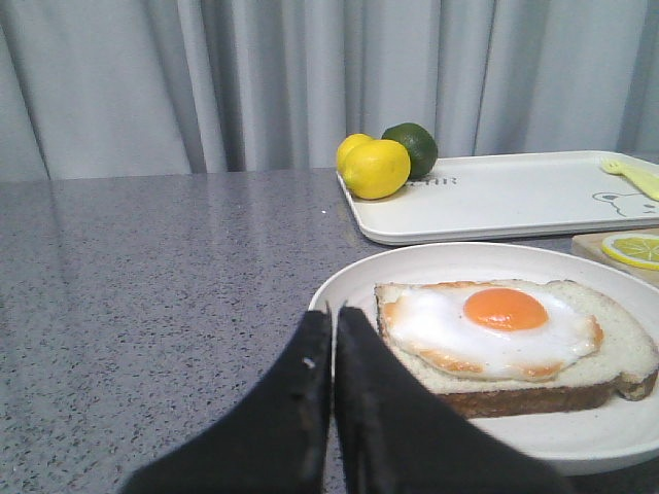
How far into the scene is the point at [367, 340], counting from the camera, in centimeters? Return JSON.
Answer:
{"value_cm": 10.1}
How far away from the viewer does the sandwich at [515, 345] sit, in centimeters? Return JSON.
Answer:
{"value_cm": 24.5}
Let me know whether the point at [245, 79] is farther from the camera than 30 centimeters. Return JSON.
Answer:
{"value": true}
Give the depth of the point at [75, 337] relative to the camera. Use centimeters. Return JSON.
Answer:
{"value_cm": 31.4}
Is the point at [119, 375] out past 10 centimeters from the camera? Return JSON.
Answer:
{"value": true}
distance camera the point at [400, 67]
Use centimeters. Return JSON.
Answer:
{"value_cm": 68.3}
